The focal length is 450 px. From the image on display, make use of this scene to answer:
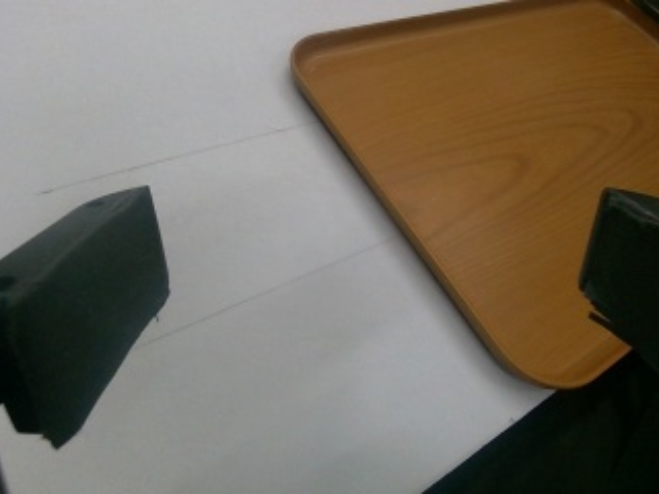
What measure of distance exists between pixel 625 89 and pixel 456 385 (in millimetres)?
312

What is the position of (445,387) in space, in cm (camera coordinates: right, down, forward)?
(5.5, 6.7, 20.9)

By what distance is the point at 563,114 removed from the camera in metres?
0.329

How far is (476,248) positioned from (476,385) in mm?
77

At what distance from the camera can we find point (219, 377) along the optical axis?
0.193 metres

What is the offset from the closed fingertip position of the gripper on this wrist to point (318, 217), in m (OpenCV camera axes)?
(-0.014, -0.012, 0.139)

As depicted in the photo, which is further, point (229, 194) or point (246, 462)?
point (229, 194)

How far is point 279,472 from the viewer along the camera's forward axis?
7.03 inches

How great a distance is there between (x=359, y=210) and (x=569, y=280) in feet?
0.413

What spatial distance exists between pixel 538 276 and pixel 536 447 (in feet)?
0.300

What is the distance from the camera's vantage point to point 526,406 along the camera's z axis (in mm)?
210

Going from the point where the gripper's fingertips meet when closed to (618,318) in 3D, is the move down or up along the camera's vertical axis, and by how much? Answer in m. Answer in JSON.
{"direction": "down", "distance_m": 0.018}

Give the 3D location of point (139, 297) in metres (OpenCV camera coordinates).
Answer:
(-0.034, 0.009, 0.082)

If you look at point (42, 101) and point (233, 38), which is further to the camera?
point (233, 38)

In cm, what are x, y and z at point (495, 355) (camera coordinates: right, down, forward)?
(8.1, 5.3, 21.6)

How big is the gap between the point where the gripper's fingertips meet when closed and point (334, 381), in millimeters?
114

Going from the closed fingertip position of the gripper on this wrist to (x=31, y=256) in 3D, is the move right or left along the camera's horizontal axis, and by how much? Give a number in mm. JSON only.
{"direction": "left", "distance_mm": 50}

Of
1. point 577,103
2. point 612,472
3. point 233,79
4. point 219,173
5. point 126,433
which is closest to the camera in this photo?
point 126,433

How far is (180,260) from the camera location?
0.219 metres

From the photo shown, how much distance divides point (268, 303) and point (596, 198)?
0.225 meters

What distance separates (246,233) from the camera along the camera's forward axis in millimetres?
233

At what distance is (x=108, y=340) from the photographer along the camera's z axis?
0.074 meters

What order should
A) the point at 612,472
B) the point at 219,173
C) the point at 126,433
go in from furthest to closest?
the point at 219,173
the point at 612,472
the point at 126,433

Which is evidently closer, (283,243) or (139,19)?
(283,243)

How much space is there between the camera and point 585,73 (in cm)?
36.6

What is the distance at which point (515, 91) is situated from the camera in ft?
1.090

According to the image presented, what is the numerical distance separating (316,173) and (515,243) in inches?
4.85
